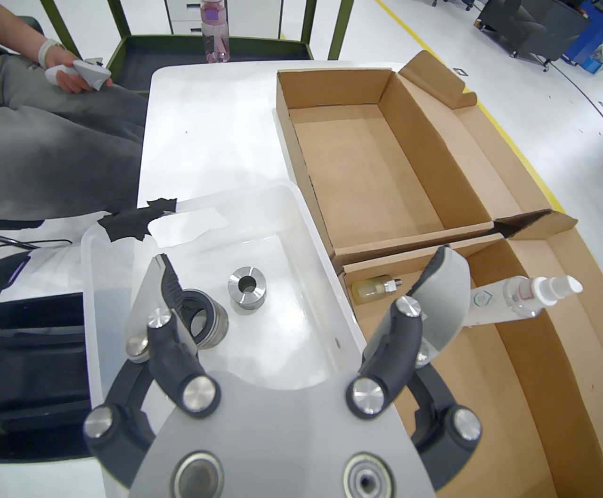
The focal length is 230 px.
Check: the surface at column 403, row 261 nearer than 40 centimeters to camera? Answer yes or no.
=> Yes.
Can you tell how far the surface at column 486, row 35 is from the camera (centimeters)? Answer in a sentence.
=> The distance between the lens and the surface at column 486, row 35 is 239.5 centimeters.
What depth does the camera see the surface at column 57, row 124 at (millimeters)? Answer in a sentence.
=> Along the camera's viewing axis, the surface at column 57, row 124 is 410 millimeters out.
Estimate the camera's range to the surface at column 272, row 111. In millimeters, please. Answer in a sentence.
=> From the viewpoint of this photo, the surface at column 272, row 111 is 409 millimeters away.
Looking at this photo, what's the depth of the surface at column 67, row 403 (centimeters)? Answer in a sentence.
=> Relative to the camera, the surface at column 67, row 403 sits at a depth of 43.0 centimeters.
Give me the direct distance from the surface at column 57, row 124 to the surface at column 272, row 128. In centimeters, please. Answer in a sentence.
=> The surface at column 272, row 128 lies at a distance from the surface at column 57, row 124 of about 42.9 centimeters.
